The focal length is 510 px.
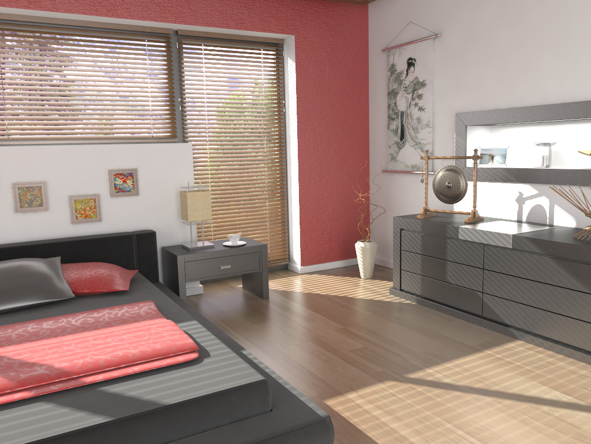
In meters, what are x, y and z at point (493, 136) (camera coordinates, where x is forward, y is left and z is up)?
(3.98, -1.54, 0.66)

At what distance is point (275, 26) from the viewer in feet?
14.2

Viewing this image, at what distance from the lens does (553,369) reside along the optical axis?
2574 millimetres

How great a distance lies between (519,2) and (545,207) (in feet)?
4.51

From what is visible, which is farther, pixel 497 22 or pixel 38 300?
pixel 497 22

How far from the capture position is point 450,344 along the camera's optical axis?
2.93 meters

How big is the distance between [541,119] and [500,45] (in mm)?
631

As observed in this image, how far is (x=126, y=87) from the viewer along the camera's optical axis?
394cm

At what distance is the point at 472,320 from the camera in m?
3.27

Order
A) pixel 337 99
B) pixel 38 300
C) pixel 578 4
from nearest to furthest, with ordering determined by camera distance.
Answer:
pixel 38 300, pixel 578 4, pixel 337 99

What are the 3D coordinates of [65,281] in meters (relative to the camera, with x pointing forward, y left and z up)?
(2.97, 1.33, -0.34)

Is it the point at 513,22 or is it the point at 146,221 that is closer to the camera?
the point at 513,22

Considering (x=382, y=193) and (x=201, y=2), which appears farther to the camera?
(x=382, y=193)

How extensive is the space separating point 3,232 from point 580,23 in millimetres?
3878

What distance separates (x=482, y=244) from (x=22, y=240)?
119 inches

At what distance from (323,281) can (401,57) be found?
2044 millimetres

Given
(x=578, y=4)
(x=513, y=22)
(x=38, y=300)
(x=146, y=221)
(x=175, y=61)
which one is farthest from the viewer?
(x=175, y=61)

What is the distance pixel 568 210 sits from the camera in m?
3.25

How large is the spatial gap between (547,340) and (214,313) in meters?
2.11

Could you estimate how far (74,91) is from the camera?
3827 millimetres

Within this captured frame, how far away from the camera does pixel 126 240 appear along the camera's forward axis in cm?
362

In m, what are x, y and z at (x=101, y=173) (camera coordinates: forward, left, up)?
(3.66, 1.39, 0.34)

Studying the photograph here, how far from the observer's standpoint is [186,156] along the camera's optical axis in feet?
13.0
